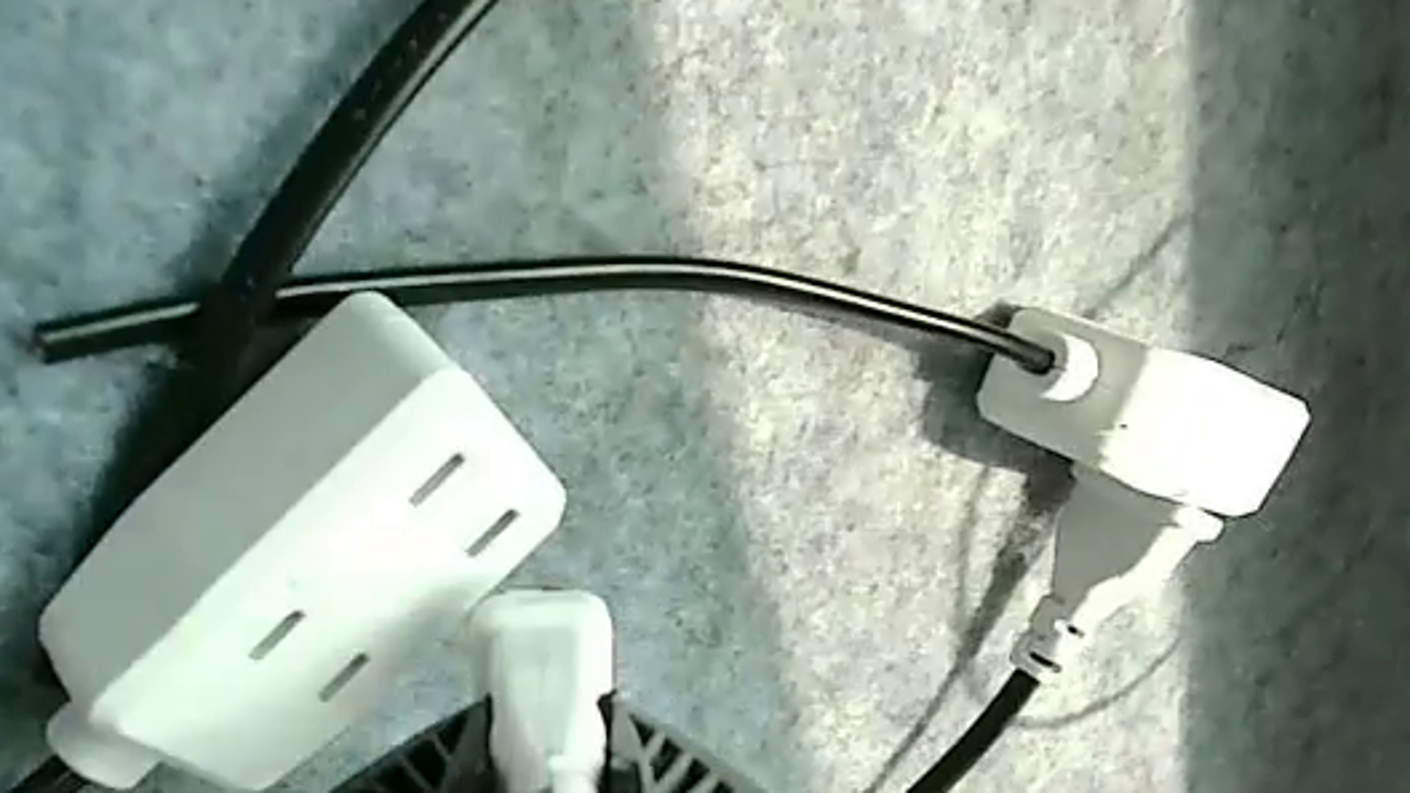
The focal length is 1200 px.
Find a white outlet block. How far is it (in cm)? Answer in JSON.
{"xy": [276, 562], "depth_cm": 11.9}
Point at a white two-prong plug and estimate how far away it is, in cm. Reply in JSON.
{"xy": [540, 682], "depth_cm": 12.5}
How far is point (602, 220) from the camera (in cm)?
14.5
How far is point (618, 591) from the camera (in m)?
0.170
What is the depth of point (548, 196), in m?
0.140
